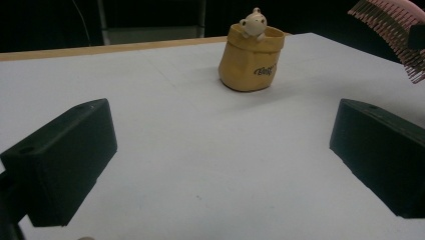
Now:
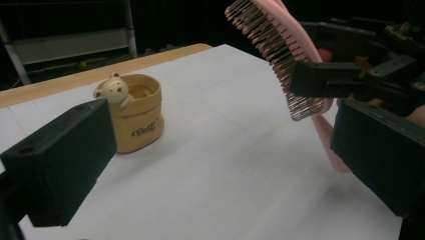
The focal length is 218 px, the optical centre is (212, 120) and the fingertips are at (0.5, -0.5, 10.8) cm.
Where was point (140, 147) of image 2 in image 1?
[255, 89]
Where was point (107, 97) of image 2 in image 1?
[250, 26]
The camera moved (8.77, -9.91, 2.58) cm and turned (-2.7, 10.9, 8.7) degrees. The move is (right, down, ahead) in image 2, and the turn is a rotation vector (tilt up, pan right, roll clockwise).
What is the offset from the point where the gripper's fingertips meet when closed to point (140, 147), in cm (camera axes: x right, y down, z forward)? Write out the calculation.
Same point in image 1: (255, 89)
Lens distortion: small
Without the rotation = (255, 89) rotated by (2.7, -10.9, -8.7) degrees = (207, 76)
Parallax in y = 76 - 147 = -71 px
Pixels from centre = 76 - 120 = -44 px
Depth = (focal length × move down - pixels from centre × move ahead) / parallax = (218 × (-9.91) - (-44) × 2.58) / (-71) = (-2160.38 - (-113.52)) / (-71) = -2046.86 / (-71) = 28.8 cm
Right of the camera = (x - centre x) × depth / focal length = (140 - 212) × 28.8 / 218 = -9.5 cm
Down from the camera = (y - centre y) × depth / focal length = (147 - 120) × 28.8 / 218 = 3.6 cm
Offset = (right, down, depth) - fingertips = (-9.5, 3.6, 28.8) - (0.5, -0.5, 10.8) = (-10.0, 4.1, 18.0) cm
If I closed now, would that point be between the fingertips? no
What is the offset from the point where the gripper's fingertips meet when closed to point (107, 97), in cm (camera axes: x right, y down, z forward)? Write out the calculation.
Same point in image 1: (250, 26)
Lens distortion: small
Without the rotation = (250, 26) rotated by (2.7, -10.9, -8.7) degrees = (193, 13)
Parallax in x = 193 - 107 = 86 px
Pixels from centre = 193 - 212 = -19 px
Depth = (focal length × move right - pixels from centre × move ahead) / parallax = (218 × 8.77 - (-19) × 2.58) / 86 = (1911.86 - (-49.02)) / 86 = 1960.88 / 86 = 22.8 cm
Right of the camera = (x - centre x) × depth / focal length = (107 - 212) × 22.8 / 218 = -11.0 cm
Down from the camera = (y - centre y) × depth / focal length = (97 - 120) × 22.8 / 218 = -2.4 cm
Offset = (right, down, depth) - fingertips = (-11.0, -2.4, 22.8) - (0.5, -0.5, 10.8) = (-11.5, -1.9, 12.0) cm
If I closed now, would that point be between the fingertips? no
